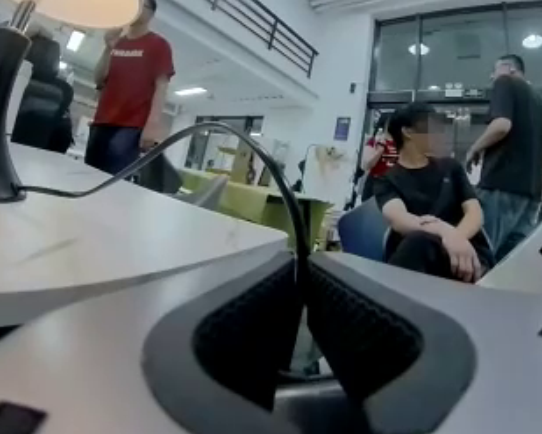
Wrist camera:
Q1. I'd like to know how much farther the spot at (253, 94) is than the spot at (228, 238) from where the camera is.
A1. roughly 4.54 m

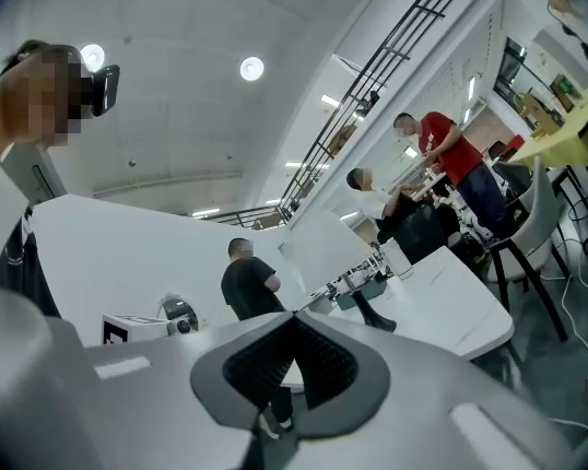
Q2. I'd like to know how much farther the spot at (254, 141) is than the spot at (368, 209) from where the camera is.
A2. roughly 3.66 m

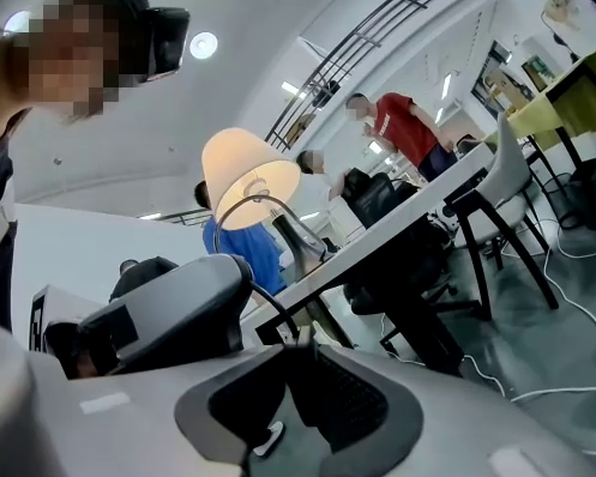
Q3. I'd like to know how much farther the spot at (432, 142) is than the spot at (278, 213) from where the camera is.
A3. roughly 0.70 m

